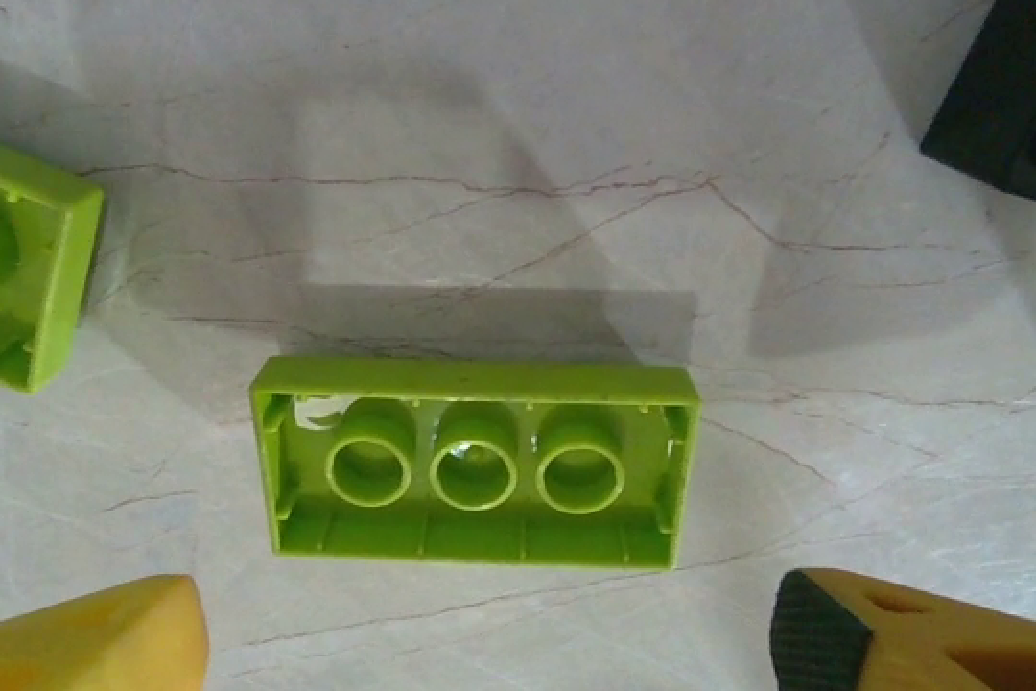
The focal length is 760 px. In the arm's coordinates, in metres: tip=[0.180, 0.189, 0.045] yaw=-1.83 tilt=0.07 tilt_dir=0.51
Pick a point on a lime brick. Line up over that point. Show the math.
Lime brick: pixel (478, 463)
Spot straight below the gripper: (496, 494)
Error right in the picture ≈ -0.003 m
Error up in the picture ≈ 0.002 m
Picture right, in the arm's axes = (cos(yaw), sin(yaw)) = (cos(-1.83), sin(-1.83)) = (-0.256, -0.967)
Picture up, in the arm's axes = (-sin(yaw), cos(yaw)) = (0.967, -0.256)
Move = error right × picture right + error up × picture up = -0.003 × (-0.256, -0.967) + 0.002 × (0.967, -0.256) = (0.003, 0.002) m
Goal = tip + move = (0.180, 0.189) + (0.003, 0.002) = (0.183, 0.191) m
Length of the move = √(0.003² + 0.002²) = 0.004 m
Lined up before moving (within 0.02 m)? 0.004 < 0.02, so yes
